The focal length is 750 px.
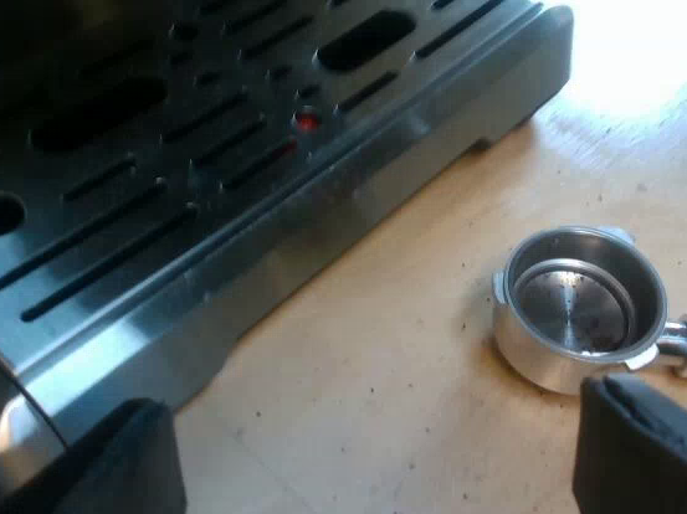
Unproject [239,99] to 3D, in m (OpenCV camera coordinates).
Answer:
(-0.040, -0.060, 0.292)

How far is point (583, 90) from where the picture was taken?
1.339 ft

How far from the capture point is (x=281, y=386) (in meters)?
0.281

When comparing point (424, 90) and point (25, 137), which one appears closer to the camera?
point (25, 137)

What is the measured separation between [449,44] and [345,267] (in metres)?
0.106

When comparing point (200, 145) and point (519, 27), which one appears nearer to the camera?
point (200, 145)

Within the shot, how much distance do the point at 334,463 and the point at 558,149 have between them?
0.663 feet

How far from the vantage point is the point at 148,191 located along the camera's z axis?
0.259 m

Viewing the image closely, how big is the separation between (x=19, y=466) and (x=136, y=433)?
4.97 inches

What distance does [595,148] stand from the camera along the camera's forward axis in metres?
0.382

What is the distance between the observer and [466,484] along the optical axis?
26.7 centimetres

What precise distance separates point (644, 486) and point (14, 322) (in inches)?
7.43

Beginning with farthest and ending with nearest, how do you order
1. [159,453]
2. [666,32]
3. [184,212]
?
1. [666,32]
2. [184,212]
3. [159,453]

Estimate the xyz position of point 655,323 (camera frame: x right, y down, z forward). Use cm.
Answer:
(11.0, 2.4, 26.7)

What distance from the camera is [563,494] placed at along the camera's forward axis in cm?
26.9

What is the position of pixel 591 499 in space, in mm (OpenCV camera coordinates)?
(36, 35, 108)

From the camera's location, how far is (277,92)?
0.296 m

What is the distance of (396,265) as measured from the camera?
32.2 cm

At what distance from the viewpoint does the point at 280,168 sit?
0.894 ft

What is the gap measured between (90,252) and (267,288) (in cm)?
6.1

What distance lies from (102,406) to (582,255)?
0.184 metres

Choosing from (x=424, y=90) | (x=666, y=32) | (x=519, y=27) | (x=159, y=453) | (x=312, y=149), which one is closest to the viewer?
(x=159, y=453)

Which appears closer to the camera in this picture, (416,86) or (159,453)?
(159,453)
